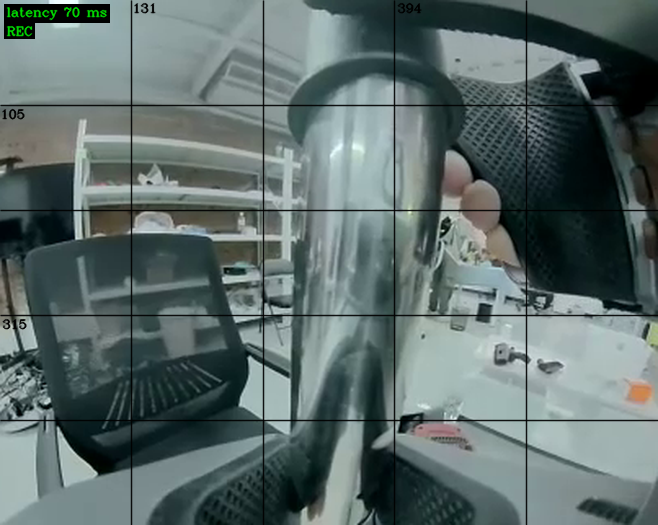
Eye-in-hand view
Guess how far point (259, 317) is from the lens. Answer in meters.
2.78 meters.
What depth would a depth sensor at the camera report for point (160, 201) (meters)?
2.45 meters.
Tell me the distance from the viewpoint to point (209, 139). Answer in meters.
2.84 meters.
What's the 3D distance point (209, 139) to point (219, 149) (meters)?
0.78 meters.
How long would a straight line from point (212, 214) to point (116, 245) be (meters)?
2.59 meters.
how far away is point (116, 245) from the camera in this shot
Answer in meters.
0.52 meters.
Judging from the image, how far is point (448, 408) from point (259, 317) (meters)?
2.19 meters.
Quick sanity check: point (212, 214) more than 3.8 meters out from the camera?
No.
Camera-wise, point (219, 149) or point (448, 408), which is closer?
Point (448, 408).
